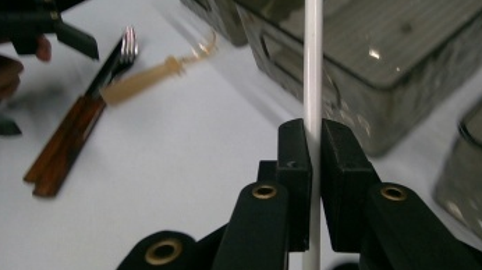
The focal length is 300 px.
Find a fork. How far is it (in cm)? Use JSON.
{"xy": [48, 171], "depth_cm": 25.4}
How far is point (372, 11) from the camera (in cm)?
30.9
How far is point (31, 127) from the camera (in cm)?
31.2
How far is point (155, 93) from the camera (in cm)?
30.3
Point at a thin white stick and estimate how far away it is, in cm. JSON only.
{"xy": [311, 77], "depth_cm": 8.9}
